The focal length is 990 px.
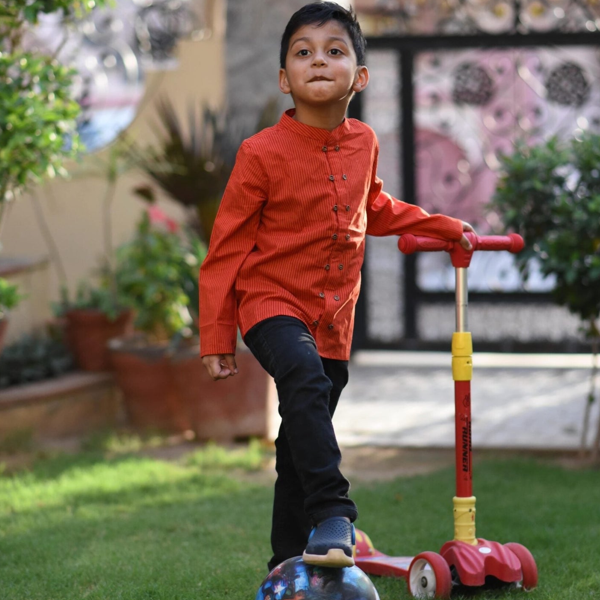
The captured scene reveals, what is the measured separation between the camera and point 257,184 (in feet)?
9.19

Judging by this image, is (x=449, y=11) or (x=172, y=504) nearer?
(x=172, y=504)

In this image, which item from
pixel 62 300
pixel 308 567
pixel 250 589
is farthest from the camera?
pixel 62 300

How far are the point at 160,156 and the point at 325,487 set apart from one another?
3.60m

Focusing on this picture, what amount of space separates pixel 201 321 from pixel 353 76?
2.69ft

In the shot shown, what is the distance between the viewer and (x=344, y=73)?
277 cm

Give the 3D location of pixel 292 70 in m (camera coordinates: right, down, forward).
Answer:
(-0.02, -0.64, 2.78)

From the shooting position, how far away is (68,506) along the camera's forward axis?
420cm

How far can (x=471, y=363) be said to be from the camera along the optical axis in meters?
3.08

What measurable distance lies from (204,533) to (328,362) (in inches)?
47.1

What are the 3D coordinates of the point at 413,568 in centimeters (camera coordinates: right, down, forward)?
(35, 84, 310)

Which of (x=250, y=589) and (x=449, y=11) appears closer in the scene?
(x=250, y=589)

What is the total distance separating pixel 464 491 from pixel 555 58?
5013 mm

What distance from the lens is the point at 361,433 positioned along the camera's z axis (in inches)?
224

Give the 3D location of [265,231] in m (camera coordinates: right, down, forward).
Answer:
(-0.10, -0.20, 2.87)

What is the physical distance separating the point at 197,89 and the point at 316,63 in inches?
173

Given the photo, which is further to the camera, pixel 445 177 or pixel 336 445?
pixel 445 177

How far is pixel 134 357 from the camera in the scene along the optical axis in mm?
5608

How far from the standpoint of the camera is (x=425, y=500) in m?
4.27

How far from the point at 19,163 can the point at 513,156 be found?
231cm

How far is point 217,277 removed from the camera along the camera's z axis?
2831 mm

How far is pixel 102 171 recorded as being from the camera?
265 inches

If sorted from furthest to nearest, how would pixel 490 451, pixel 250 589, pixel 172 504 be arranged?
pixel 490 451 → pixel 172 504 → pixel 250 589
